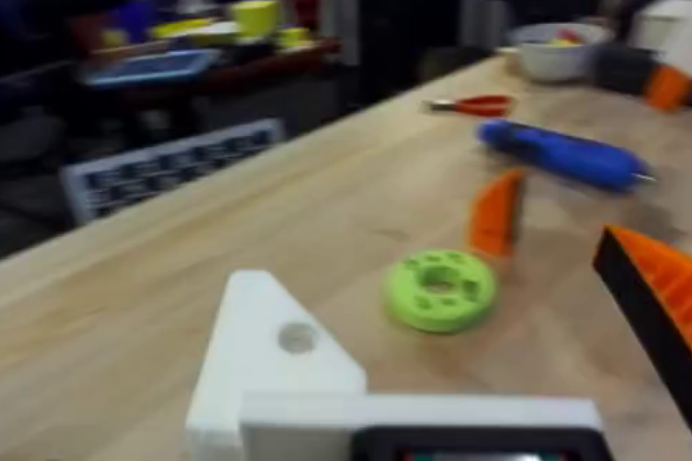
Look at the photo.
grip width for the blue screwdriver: 44 mm
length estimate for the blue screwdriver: 211 mm
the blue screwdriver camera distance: 543 mm
